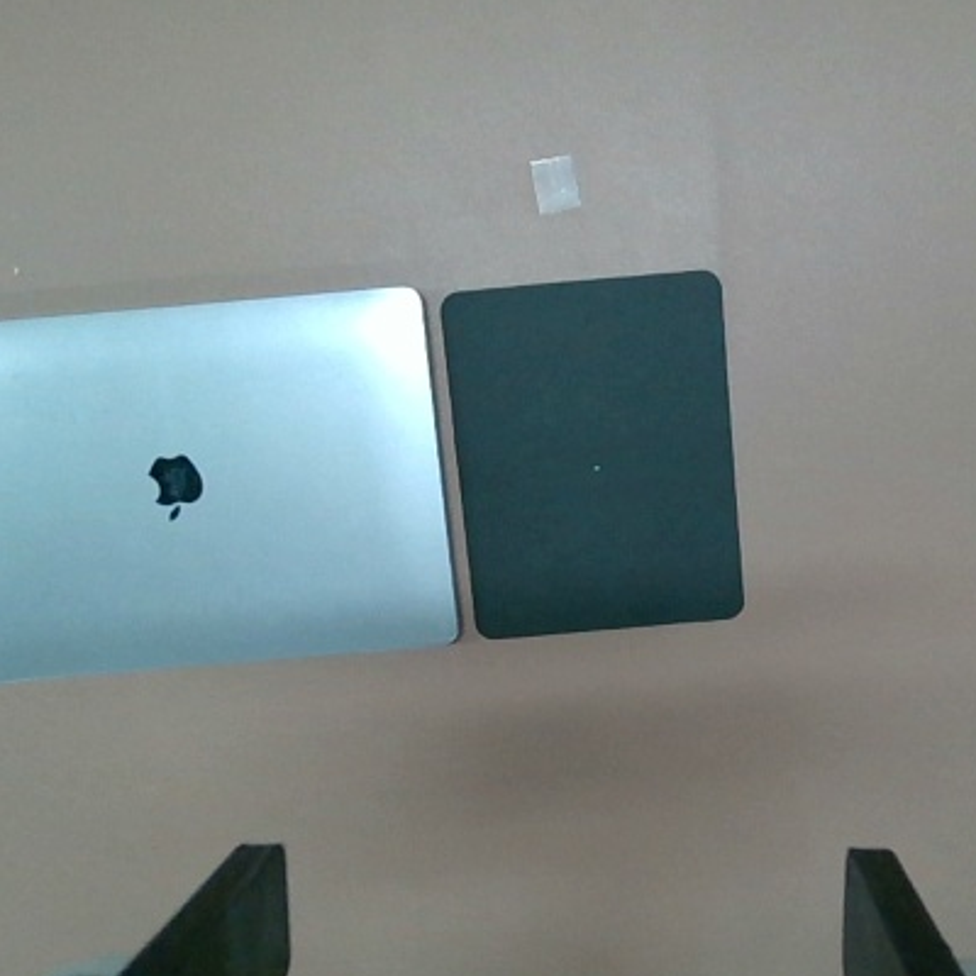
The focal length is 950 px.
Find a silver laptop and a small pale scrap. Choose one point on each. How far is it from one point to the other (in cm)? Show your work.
Silver laptop: at (198, 484), depth: about 55.3 cm
Small pale scrap: at (557, 191), depth: about 54.0 cm
Gap in the image plane: about 26.9 cm
Depth gap = 55.3 - 54.0 = 1.3 cm
Straight-line distance = sqrt(gap in the image plane^2 + depth gap^2) = sqrt(26.9^2 + 1.3^2) = 26.9 cm
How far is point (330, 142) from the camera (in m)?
0.53
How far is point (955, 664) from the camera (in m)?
0.58
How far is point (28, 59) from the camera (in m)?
0.53
